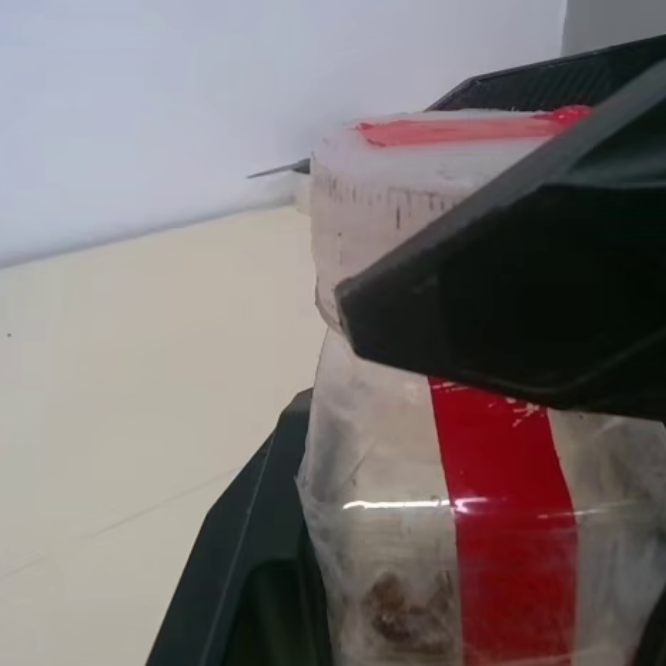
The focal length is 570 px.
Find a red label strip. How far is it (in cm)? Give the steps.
Location: (516, 542)
Endpoints: (457, 535), (574, 521)
Size in pixels = √((574 − 457)² + (535 − 521)²) = 118 px
Real size ≈ 1.2 cm
Depth = focal length × real size ÷ size in pixels = 570 × 1.2 ÷ 118 = 5.8 cm
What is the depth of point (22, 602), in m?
0.223
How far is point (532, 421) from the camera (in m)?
0.064
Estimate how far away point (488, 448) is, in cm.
6.1
